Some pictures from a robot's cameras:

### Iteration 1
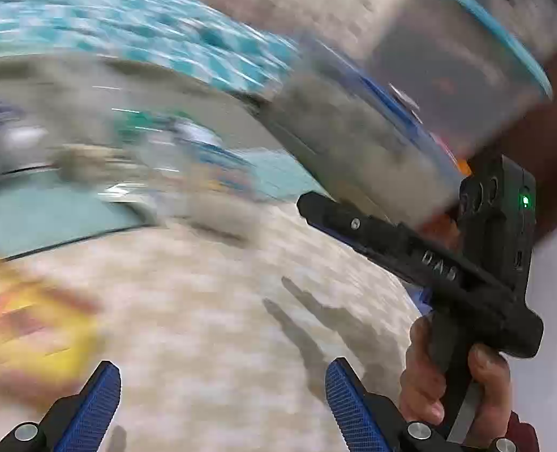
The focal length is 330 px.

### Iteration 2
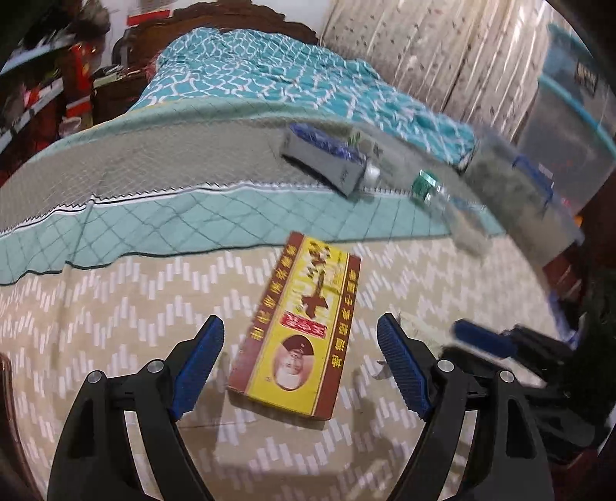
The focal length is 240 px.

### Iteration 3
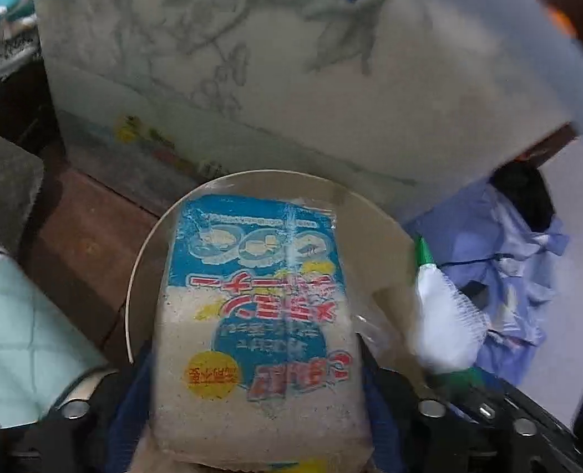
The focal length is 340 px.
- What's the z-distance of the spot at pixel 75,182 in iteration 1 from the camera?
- ~22.8 cm
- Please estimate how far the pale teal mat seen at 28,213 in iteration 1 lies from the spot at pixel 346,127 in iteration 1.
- ~56.8 cm
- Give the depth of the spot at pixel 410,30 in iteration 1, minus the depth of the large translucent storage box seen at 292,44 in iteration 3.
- 38.8 cm
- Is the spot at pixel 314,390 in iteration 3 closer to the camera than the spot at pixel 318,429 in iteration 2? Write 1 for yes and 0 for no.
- 1
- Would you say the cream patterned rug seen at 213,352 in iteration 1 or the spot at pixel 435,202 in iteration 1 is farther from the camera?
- the spot at pixel 435,202 in iteration 1
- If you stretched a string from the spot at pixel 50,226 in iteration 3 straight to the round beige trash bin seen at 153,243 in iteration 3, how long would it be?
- ~28.6 cm
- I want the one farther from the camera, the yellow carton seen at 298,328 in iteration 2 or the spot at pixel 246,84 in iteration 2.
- the spot at pixel 246,84 in iteration 2
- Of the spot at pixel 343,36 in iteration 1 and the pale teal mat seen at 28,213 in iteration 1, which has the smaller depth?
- the pale teal mat seen at 28,213 in iteration 1
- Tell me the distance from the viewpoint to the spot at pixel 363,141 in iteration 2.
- ~35.1 cm
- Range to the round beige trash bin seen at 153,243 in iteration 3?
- ~16.5 cm
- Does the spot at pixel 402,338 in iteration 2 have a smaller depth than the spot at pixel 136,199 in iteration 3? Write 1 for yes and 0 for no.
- 1
